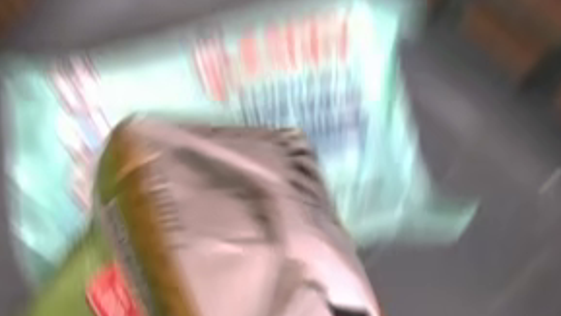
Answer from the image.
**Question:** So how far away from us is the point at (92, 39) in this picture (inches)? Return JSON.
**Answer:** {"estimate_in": 8.1}

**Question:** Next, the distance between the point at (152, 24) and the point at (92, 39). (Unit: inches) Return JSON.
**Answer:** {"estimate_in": 0.8}

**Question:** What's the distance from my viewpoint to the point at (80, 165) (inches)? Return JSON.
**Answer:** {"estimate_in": 7.5}

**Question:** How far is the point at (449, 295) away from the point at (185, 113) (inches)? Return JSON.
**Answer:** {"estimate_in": 4.0}

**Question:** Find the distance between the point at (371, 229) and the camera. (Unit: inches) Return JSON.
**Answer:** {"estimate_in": 7.9}

